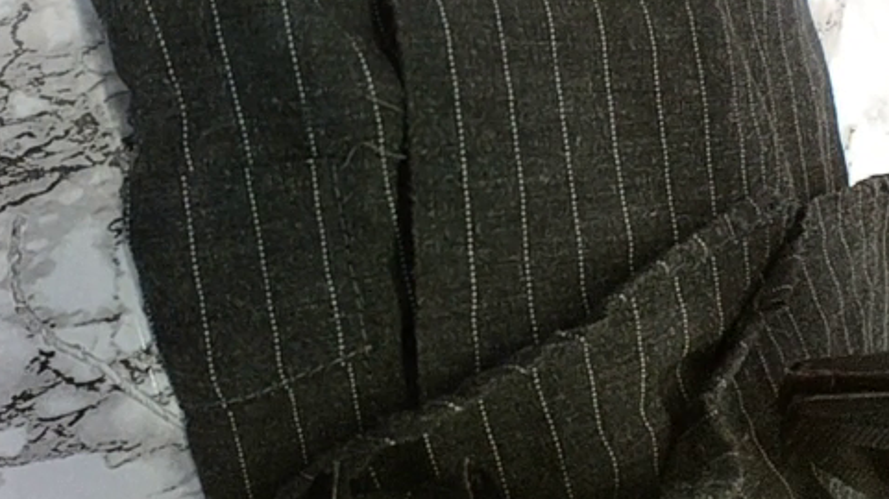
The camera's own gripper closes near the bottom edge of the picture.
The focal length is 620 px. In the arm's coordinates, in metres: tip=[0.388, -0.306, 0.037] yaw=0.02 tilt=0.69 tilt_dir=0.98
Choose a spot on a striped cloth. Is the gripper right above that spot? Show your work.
Striped cloth: at (490, 196)
Where the gripper would land: (383, 481)
Gap right in the image ~ 0.021 m
Gap up in the image ~ 0.051 m
Image right, in the arm's axes = (cos(yaw), sin(yaw)) = (cos(0.02), sin(0.02)) = (1.000, 0.020)
Image up, in the arm's axes = (-sin(yaw), cos(yaw)) = (-0.020, 1.000)
Move = gap right * image right + gap up * image up = 0.021 * (1.000, 0.020) + 0.051 * (-0.020, 1.000) = (0.020, 0.051) m
Goal = tip + move = (0.388, -0.306) + (0.020, 0.051) = (0.408, -0.255) m
Length of the move = sqrt(0.020**2 + 0.051**2) = 0.055 m
Lined up (within 0.02 m)? 0.055 >= 0.02, so no
